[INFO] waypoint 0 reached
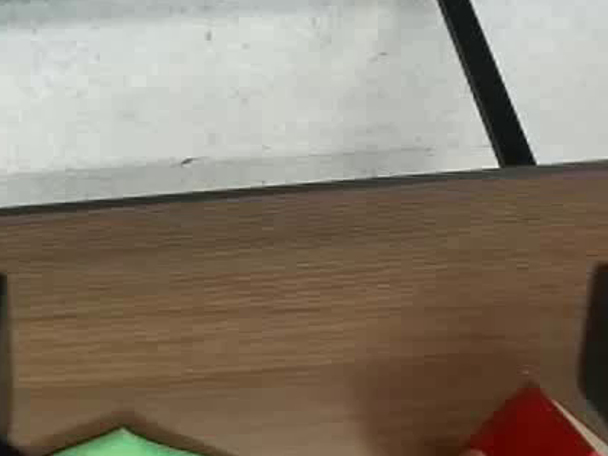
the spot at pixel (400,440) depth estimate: 68 cm
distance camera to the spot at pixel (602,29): 132 cm
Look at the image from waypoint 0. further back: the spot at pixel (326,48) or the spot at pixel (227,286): the spot at pixel (326,48)
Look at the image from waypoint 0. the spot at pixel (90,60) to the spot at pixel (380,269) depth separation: 62 cm
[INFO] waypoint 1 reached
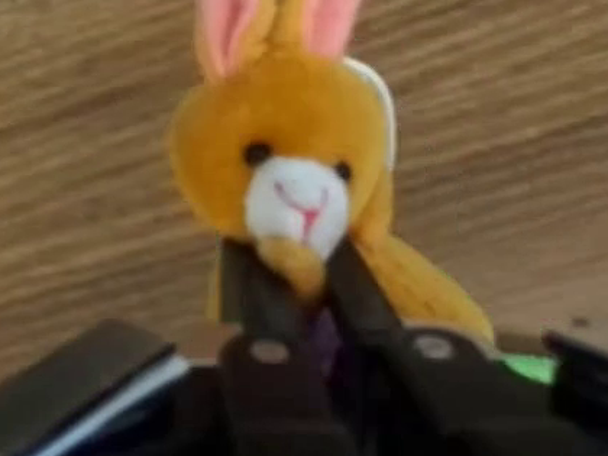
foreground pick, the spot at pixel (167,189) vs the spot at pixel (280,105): the spot at pixel (280,105)
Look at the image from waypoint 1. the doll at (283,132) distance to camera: 17 cm
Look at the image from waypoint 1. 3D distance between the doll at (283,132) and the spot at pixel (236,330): 3 cm
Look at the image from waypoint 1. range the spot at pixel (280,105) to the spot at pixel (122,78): 11 cm
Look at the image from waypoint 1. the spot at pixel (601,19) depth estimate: 29 cm
